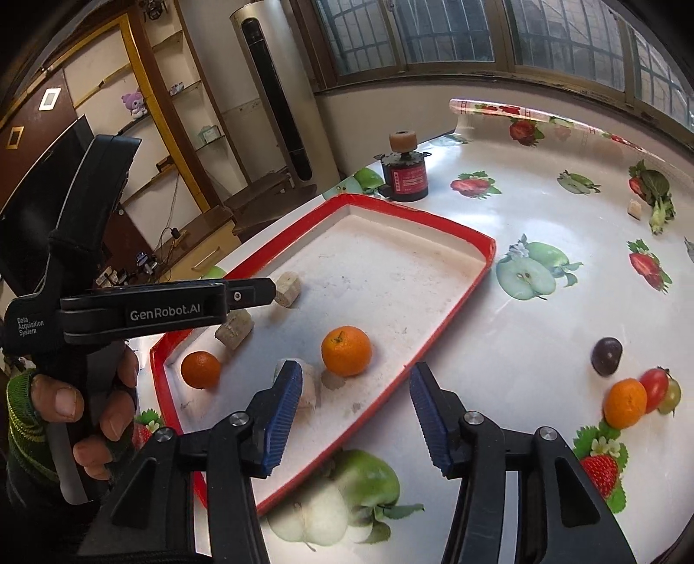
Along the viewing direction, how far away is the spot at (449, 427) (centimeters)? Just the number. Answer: 7.4
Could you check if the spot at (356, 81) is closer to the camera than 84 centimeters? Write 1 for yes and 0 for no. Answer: 0
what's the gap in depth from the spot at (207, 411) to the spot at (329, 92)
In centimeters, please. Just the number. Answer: 132.9
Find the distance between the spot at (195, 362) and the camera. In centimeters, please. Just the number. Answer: 18.8
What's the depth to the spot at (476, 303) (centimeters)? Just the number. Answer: 20.3
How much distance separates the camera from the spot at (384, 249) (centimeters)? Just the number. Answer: 26.9
